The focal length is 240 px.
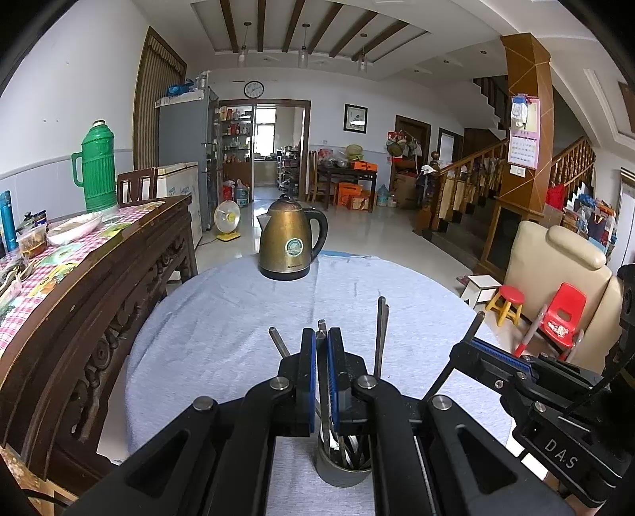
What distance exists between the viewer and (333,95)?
3.582 metres

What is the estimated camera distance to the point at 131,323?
41.4 cm

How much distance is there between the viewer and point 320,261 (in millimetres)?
786

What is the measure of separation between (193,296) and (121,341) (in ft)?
0.762

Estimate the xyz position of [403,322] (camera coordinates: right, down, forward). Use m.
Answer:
(0.199, 0.115, 0.526)

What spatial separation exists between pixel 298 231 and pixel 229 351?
0.355 meters

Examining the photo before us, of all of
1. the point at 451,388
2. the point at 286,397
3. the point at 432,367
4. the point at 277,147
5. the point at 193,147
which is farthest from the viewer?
the point at 277,147

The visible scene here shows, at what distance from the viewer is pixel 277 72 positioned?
10.436 feet

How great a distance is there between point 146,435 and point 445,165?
3.539 metres

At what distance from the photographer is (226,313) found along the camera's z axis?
1.698ft

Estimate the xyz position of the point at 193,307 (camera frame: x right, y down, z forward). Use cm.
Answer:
(-29.5, 8.2, 52.4)

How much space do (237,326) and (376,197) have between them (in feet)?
14.666

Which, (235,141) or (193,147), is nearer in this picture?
(193,147)

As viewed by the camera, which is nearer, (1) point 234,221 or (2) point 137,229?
(2) point 137,229

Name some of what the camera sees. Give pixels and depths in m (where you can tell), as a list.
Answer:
- beige armchair (556,270)
- blue-grey cloth (222,341): 0.438 m
- dark carved wooden sideboard (79,302)
- green thermos (95,171)
- grey utensil cup (343,470): 0.169 m
- brass kettle (292,242): 0.631 m

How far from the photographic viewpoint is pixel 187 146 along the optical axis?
216.8cm

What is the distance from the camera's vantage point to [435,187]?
2771 millimetres

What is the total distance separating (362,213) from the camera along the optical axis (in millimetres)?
3870
